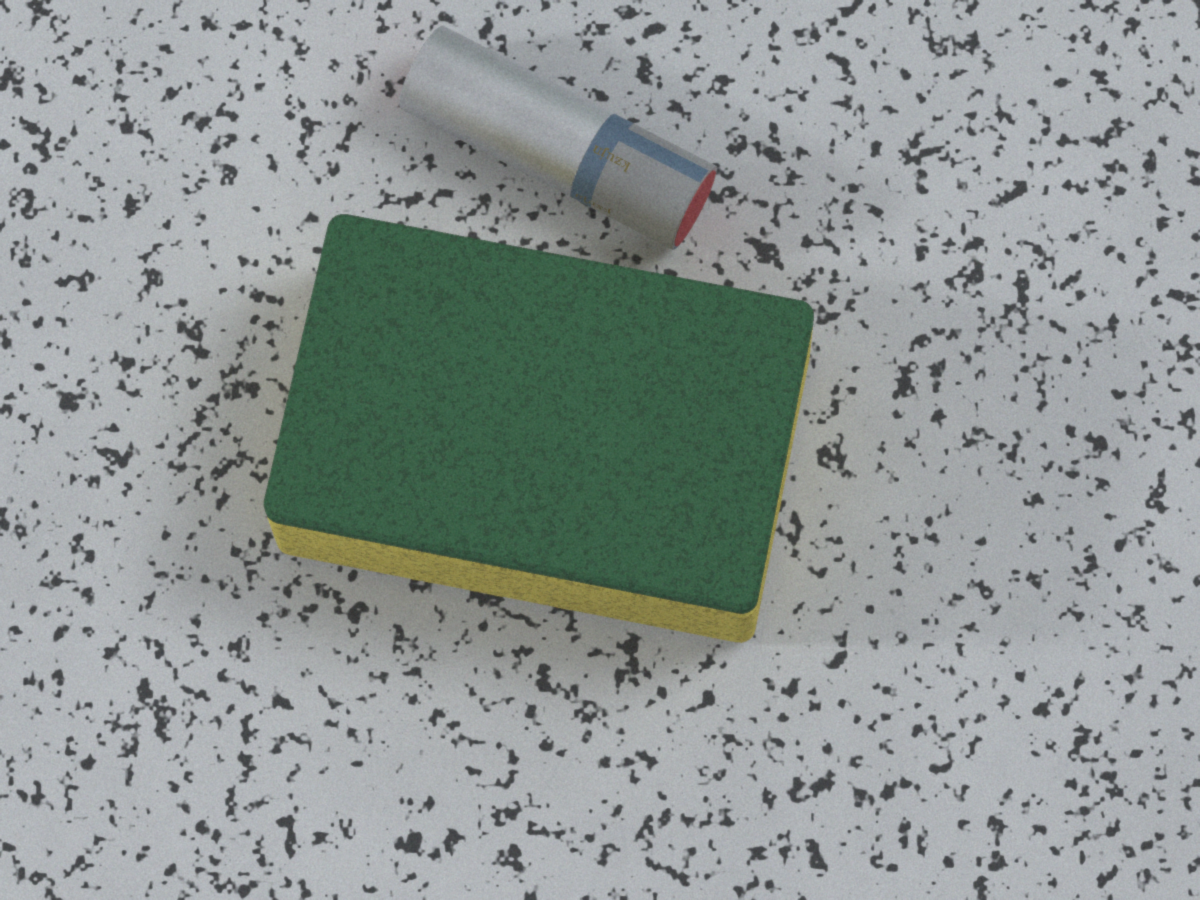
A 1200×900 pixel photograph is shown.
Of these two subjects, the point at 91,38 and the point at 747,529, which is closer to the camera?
the point at 747,529

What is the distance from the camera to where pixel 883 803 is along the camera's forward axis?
926 millimetres

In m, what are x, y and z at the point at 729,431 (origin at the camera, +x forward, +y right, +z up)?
(0.913, 0.028, 0.004)

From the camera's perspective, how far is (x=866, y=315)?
956 mm

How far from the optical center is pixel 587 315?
0.920 meters

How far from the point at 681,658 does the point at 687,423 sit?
55 mm

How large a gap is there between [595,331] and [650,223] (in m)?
0.038

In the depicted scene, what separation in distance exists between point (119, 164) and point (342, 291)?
0.249ft

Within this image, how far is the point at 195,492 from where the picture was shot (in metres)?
0.947

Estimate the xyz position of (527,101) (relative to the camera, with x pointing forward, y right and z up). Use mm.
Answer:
(948, -16, 77)

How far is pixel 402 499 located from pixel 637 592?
5.4cm

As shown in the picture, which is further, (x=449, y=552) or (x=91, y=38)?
(x=91, y=38)

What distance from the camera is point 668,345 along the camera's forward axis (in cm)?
91.8

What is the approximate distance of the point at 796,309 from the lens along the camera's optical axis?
0.920 meters

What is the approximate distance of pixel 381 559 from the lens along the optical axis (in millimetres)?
927

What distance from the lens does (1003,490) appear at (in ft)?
3.098
